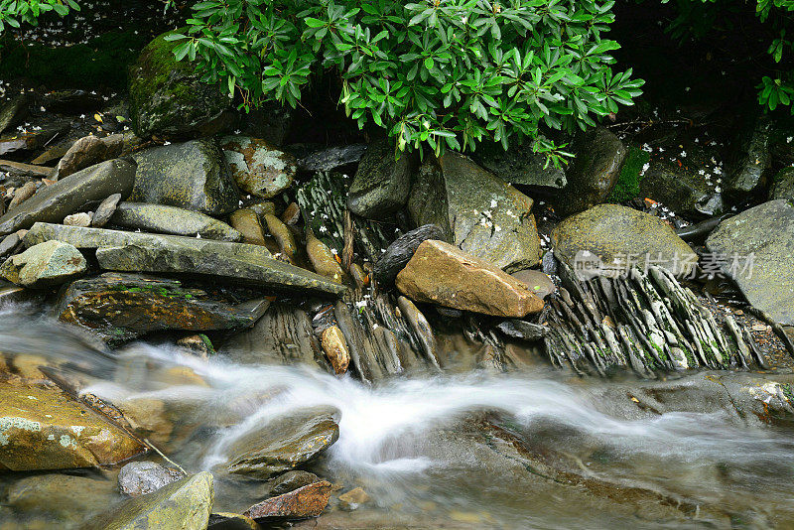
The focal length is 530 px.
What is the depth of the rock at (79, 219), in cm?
539.1
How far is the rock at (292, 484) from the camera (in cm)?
348.8
